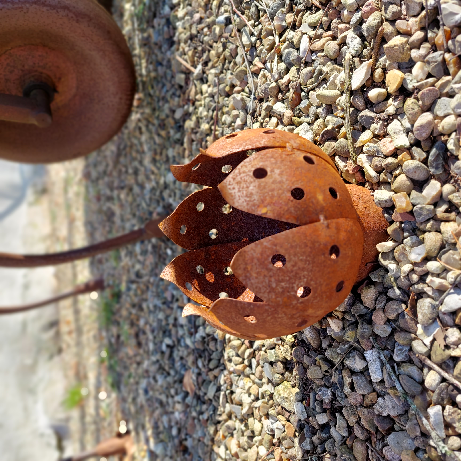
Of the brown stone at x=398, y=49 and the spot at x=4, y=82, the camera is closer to the brown stone at x=398, y=49.
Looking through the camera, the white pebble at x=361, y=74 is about 16.9in away.
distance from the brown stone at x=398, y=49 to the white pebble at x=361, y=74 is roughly 1.3in
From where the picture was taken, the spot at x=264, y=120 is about 20.5in away.
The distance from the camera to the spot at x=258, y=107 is 20.7in.
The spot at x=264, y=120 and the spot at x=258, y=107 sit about 0.6in from each other.
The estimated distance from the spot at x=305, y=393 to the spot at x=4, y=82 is 15.5in.
